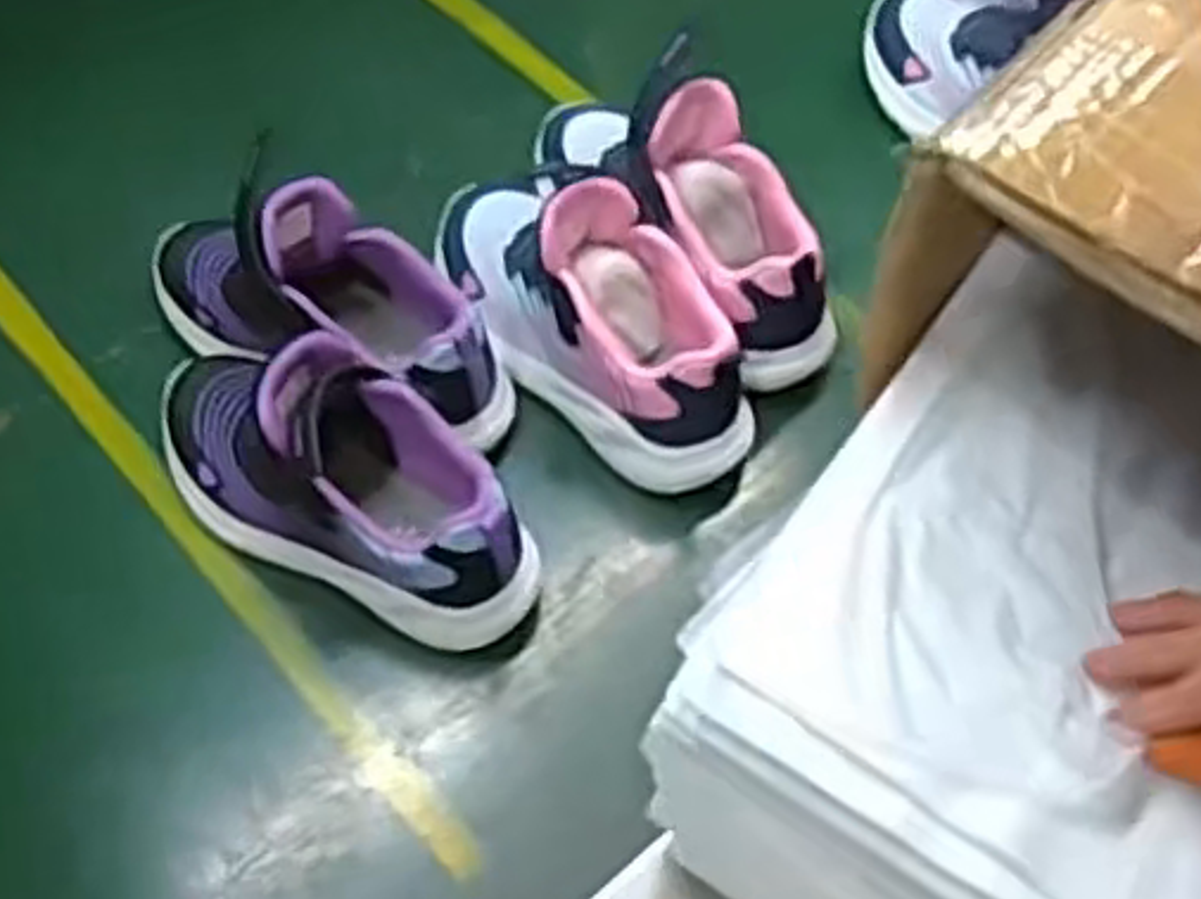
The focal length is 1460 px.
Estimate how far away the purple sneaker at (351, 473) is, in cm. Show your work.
Opposite edges: (175, 367), (532, 612)
True span parallel to the image plane ≈ 19.9 cm
Apparent span = √((532 − 175)² + (612 − 367)²) = 433 px
Distance from the camera = focal length × true span ÷ apparent span = 1460 × 19.9 ÷ 433 = 67.1 cm
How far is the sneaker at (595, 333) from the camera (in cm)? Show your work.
Opposite edges: (509, 181), (710, 485)
True span parallel to the image plane ≈ 18.0 cm
Apparent span = √((710 − 509)² + (485 − 181)²) = 364 px
Distance from the camera = focal length × true span ÷ apparent span = 1460 × 18.0 ÷ 364 = 72.2 cm
